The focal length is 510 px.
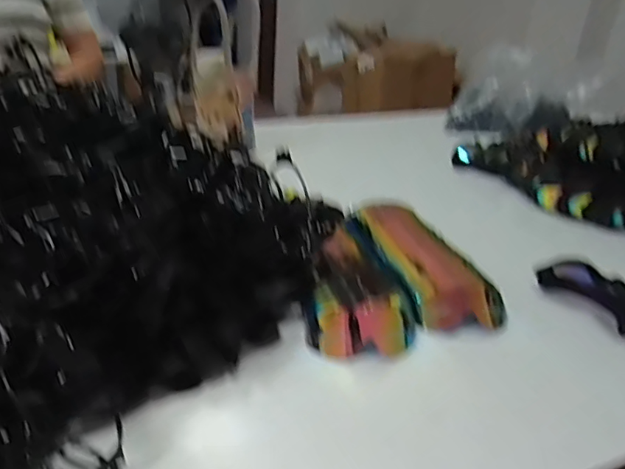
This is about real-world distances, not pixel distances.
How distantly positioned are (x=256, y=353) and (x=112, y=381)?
155mm

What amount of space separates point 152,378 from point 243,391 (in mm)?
93

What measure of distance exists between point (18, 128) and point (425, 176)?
946 millimetres

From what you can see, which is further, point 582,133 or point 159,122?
point 582,133

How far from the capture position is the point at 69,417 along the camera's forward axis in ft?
1.465

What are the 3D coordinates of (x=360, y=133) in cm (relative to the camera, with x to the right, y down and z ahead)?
(15.5, -33.0, 169.6)

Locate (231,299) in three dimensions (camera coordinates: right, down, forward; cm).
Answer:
(-9.1, 7.2, 57.0)

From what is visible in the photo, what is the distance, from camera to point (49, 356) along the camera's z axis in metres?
0.448

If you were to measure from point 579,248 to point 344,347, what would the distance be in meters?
0.600

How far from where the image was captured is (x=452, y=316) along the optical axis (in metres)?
0.630

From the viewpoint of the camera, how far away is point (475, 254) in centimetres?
119.8

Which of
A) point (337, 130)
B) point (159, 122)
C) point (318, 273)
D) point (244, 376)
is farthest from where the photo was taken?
point (337, 130)

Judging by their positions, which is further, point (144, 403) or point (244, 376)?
point (244, 376)

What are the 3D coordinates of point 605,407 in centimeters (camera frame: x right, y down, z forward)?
(65.1, 38.5, 117.7)

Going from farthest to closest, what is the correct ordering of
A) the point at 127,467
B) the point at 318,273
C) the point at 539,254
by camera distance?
the point at 539,254 → the point at 318,273 → the point at 127,467

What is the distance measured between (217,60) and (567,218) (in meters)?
0.775

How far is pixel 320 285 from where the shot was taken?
634 mm

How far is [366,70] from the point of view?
8.399 ft

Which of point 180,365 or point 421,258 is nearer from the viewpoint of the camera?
point 180,365

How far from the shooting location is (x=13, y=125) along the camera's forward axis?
1.792 feet

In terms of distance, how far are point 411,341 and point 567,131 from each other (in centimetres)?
80.5

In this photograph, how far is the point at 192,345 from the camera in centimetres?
51.7

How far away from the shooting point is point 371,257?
0.708m
